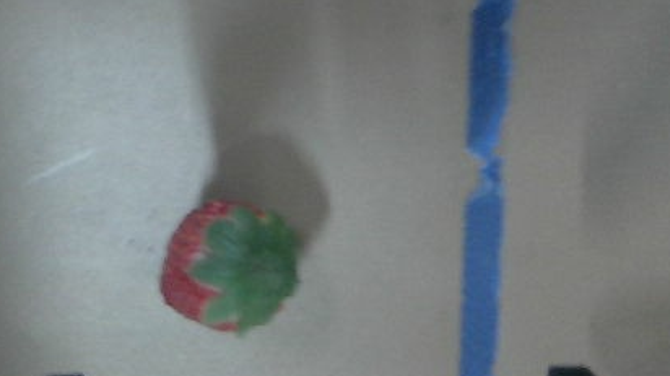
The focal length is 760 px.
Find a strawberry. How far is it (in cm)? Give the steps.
Location: (228, 272)
Endpoints: (170, 247), (295, 287)
Size in pixels = sqrt((295 - 170)^2 + (287 - 247)^2) = 131 px
True size: about 3.1 cm
Distance = focal length * true size / size in pixels = 760 * 3.1 / 131 = 18.0 cm
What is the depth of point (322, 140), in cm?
18.6
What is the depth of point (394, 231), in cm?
19.2
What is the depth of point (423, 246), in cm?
19.3
